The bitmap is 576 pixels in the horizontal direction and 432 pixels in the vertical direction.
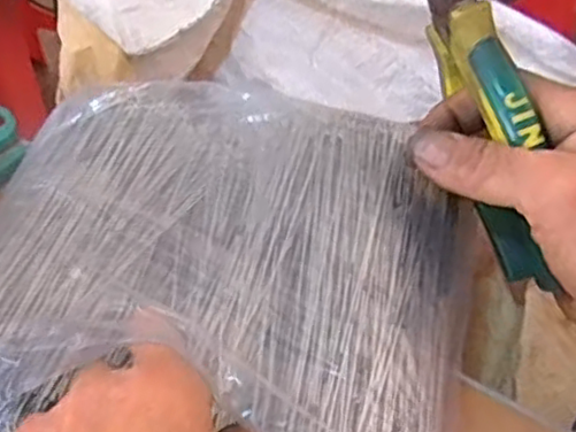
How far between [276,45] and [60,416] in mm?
317

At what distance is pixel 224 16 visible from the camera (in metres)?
0.475

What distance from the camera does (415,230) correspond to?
31.1cm

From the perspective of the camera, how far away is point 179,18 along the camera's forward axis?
17.65 inches

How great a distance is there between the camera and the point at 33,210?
312 millimetres

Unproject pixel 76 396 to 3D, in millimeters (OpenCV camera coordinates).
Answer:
(-62, 53, 208)

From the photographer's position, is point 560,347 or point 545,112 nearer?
point 545,112

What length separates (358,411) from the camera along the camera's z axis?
24.8 cm

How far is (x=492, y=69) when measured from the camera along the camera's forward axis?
30.1 centimetres

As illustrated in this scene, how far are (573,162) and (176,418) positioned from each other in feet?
0.540

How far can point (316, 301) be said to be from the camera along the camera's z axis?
278mm

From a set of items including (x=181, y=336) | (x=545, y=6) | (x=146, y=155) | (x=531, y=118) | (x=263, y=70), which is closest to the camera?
(x=181, y=336)

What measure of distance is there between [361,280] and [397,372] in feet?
0.125

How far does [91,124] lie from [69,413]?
178 mm

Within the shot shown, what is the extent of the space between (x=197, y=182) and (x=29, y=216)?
0.249 ft

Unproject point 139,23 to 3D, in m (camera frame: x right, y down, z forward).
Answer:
(-0.087, -0.110, 0.434)

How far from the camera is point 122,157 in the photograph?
0.330 metres

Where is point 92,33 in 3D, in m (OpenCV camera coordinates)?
(-0.108, -0.100, 0.411)

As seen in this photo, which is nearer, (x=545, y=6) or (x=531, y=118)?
(x=531, y=118)

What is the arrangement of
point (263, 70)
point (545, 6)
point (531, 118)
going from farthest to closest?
1. point (545, 6)
2. point (263, 70)
3. point (531, 118)

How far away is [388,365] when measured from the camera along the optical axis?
264 millimetres

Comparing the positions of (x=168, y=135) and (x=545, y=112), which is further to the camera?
(x=168, y=135)

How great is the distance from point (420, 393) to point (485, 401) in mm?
79
